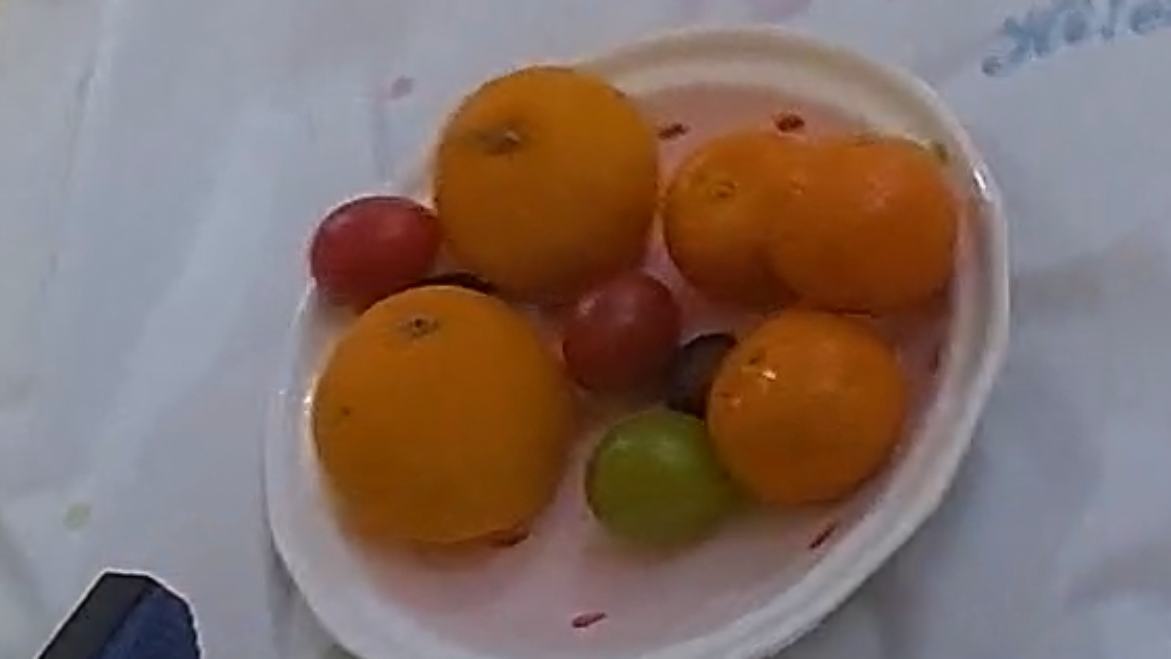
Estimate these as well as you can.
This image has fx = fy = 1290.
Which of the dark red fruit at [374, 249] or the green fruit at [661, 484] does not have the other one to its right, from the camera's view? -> the green fruit
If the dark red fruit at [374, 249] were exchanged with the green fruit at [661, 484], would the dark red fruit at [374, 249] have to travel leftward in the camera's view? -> no
